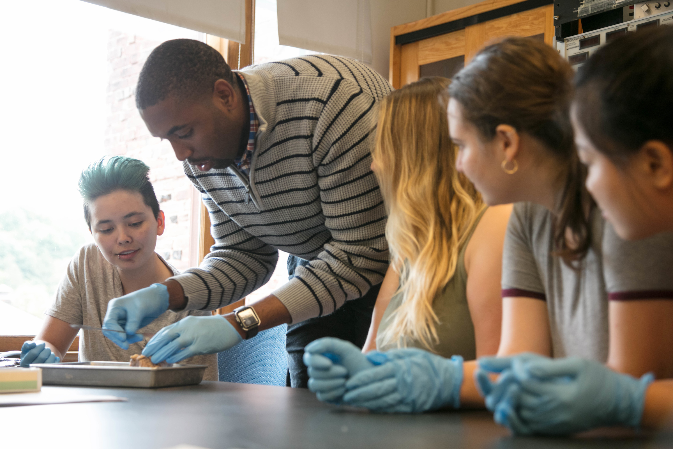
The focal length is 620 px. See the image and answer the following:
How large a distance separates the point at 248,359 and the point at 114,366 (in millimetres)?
640

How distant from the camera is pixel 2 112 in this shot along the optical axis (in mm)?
2375

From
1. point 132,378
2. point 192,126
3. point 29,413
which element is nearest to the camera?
point 29,413

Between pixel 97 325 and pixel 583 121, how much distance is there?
156 cm

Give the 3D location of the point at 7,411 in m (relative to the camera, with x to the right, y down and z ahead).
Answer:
(-0.46, 0.26, 0.86)

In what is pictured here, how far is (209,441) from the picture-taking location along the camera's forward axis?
2.11 feet

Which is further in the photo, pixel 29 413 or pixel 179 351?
pixel 179 351

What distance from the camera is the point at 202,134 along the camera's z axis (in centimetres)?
140

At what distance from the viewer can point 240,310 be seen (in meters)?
1.32

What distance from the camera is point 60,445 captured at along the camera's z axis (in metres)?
0.64

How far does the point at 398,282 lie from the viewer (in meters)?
1.31

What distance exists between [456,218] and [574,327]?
389 mm

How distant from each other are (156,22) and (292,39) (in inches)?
26.6

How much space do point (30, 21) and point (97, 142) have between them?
53 centimetres

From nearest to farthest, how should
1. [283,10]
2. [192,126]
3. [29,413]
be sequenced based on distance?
[29,413] < [192,126] < [283,10]

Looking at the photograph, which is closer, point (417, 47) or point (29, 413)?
point (29, 413)

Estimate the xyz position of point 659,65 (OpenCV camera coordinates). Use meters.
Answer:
(0.32, -0.16, 0.61)

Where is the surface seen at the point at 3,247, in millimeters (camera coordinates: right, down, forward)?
(-1273, 90, 2381)

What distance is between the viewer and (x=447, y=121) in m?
1.22

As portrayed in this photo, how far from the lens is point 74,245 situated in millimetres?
2537

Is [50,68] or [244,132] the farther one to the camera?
[50,68]

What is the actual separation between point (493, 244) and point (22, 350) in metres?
1.16

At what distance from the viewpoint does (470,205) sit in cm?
118
